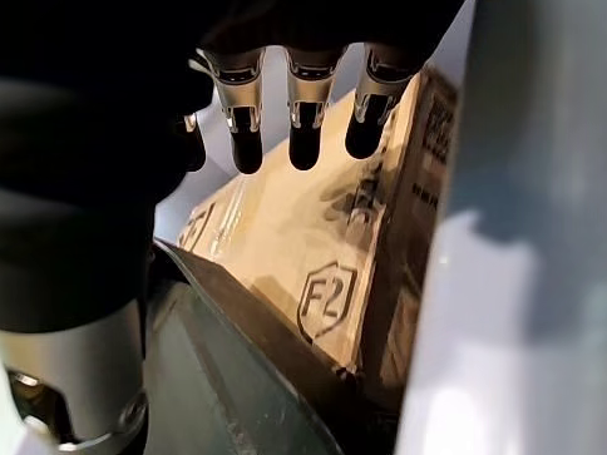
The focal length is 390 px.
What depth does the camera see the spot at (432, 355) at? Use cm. Close to 9.3 cm.
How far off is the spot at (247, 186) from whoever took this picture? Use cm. About 31.0 cm from the camera.
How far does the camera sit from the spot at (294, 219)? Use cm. Roughly 22.9 cm.
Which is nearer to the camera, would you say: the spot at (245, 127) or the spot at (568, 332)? I'd say the spot at (568, 332).
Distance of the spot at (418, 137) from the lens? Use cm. It's 20.4 cm away.
